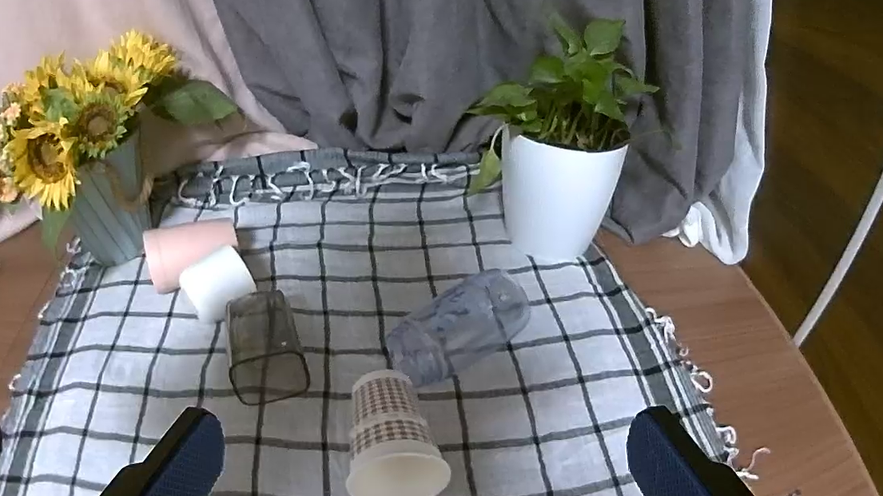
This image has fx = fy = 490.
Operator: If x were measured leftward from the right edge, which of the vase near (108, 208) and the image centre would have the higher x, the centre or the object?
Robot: The object
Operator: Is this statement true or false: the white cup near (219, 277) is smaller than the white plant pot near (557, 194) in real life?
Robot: True
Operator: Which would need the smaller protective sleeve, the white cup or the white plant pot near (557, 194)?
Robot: The white cup
